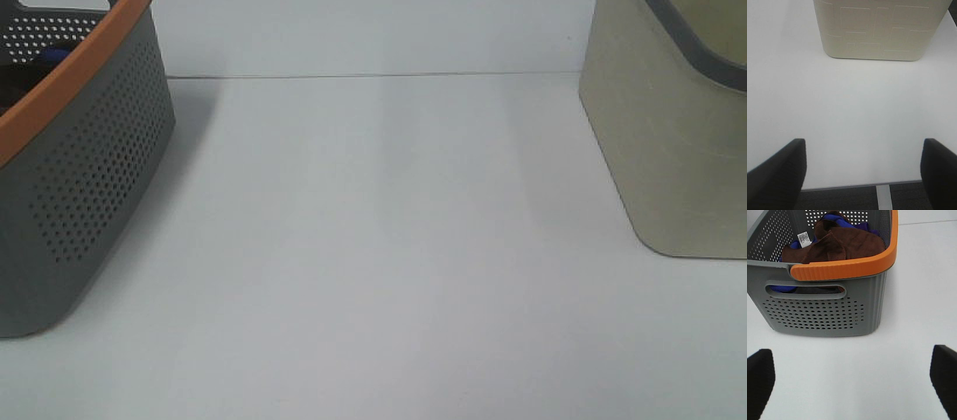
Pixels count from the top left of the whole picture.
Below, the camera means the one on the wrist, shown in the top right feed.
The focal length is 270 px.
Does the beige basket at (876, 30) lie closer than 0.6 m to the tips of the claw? Yes
